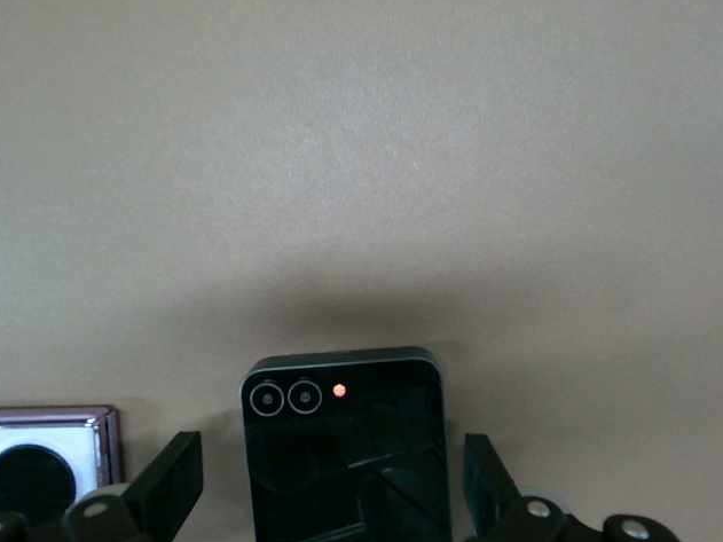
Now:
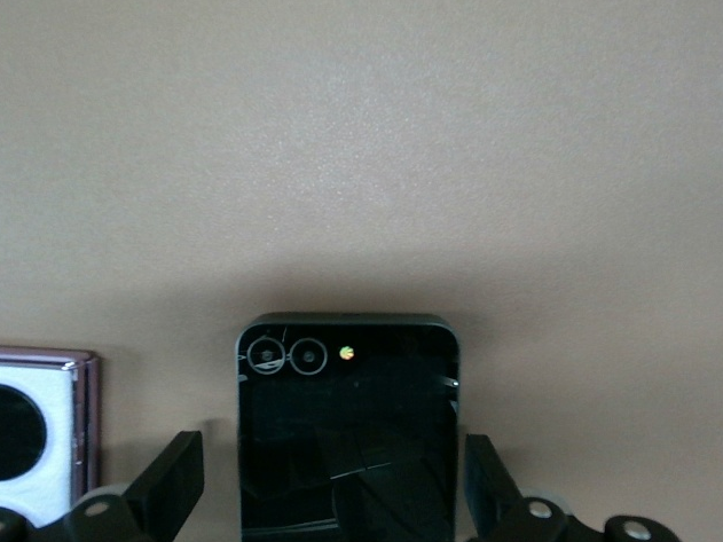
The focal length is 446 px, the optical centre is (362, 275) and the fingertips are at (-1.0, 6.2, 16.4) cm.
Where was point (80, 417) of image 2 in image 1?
[104, 468]
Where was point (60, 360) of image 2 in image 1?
[82, 417]
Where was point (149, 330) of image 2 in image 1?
[160, 381]
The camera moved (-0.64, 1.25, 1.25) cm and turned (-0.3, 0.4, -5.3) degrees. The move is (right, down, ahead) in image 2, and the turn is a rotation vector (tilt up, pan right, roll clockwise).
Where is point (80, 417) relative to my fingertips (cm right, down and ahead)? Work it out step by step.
In image 1: (104, 468)
Lens distortion: small
Without the rotation = (104, 468) rotated by (0.3, -0.4, 5.3) degrees = (84, 441)
Disparity in y = 441 - 417 = 24 px
Pixels from centre = 441 - 275 = 166 px
Depth = (focal length * move down - pixels from centre * move ahead) / disparity = (446 * 1.25 - 166 * 1.25) / 24 = (557.5 - 207.5) / 24 = 350 / 24 = 14.6 cm
Right of the camera = (x - centre x) * depth / focal length = (80 - 362) * 14.6 / 446 = -9.2 cm
Down from the camera = (y - centre y) * depth / focal length = (417 - 275) * 14.6 / 446 = 4.6 cm
From the fingertips = (right, down, depth) - fingertips = (-9.2, 4.6, 14.6) - (-1.0, 6.2, 16.4) = (-8.2, -1.6, -1.8) cm
Between the fingers? no
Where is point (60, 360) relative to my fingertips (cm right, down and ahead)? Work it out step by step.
In image 1: (82, 417)
Lens distortion: small
Without the rotation = (82, 417) rotated by (0.3, -0.4, 5.3) degrees = (66, 388)
Disparity in y = 388 - 360 = 28 px
Pixels from centre = 388 - 275 = 113 px
Depth = (focal length * move down - pixels from centre * move ahead) / disparity = (446 * 1.25 - 113 * 1.25) / 28 = (557.5 - 141.25) / 28 = 416.25 / 28 = 14.9 cm
Right of the camera = (x - centre x) * depth / focal length = (60 - 362) * 14.9 / 446 = -10.1 cm
Down from the camera = (y - centre y) * depth / focal length = (360 - 275) * 14.9 / 446 = 2.8 cm
From the fingertips = (right, down, depth) - fingertips = (-10.1, 2.8, 14.9) - (-1.0, 6.2, 16.4) = (-9.1, -3.4, -1.5) cm
Between the fingers? no
